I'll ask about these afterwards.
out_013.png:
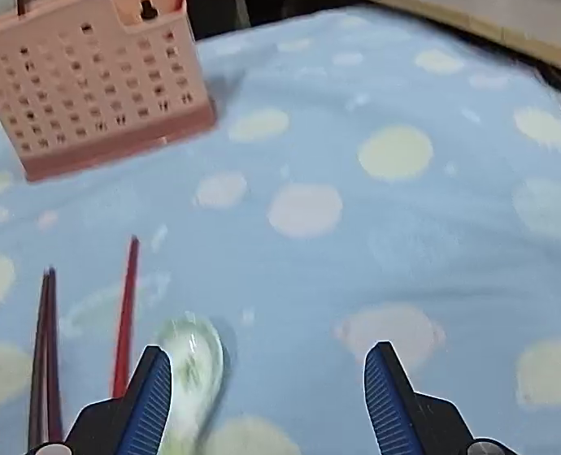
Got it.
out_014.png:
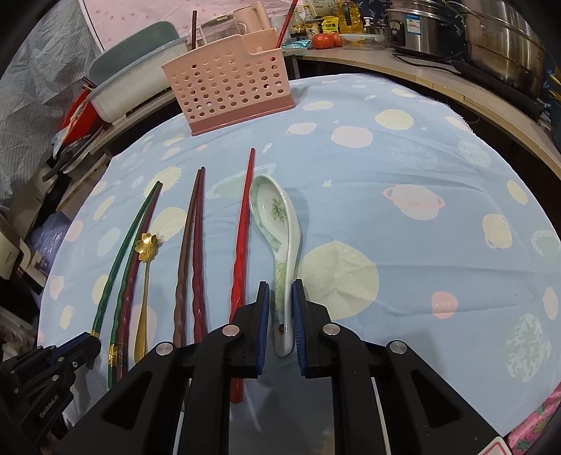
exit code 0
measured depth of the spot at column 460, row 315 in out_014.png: 8.9 cm
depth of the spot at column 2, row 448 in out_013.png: 22.1 cm
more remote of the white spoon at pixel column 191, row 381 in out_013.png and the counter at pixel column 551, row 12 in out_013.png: the counter
